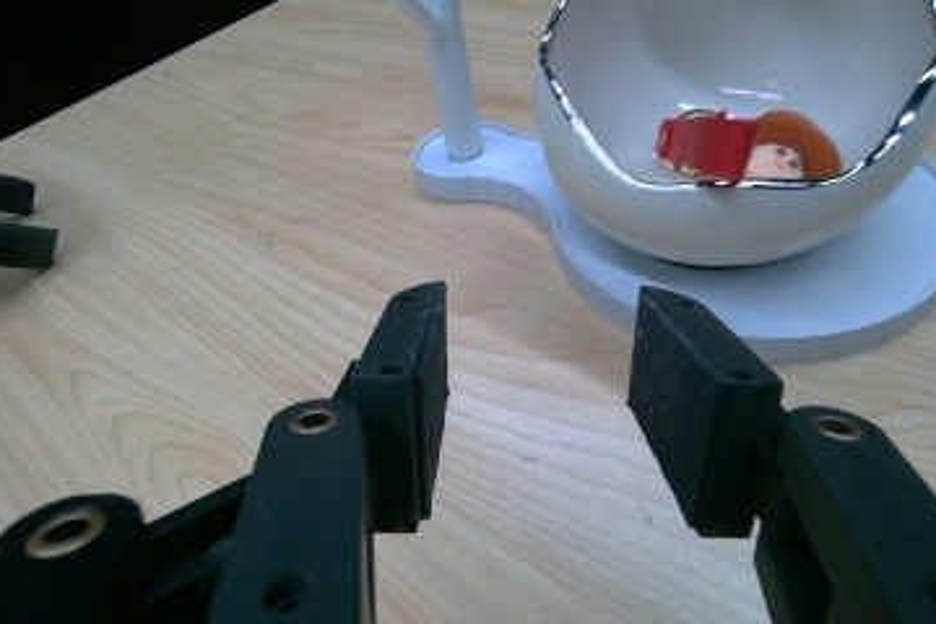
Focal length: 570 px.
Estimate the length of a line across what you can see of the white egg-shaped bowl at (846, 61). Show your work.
Real size: about 12.2 cm
Edges: (539, 133), (932, 133)
Apparent size = 932 - 539 = 393 px
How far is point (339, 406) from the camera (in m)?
0.073
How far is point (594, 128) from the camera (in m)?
0.250
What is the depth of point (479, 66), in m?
0.418
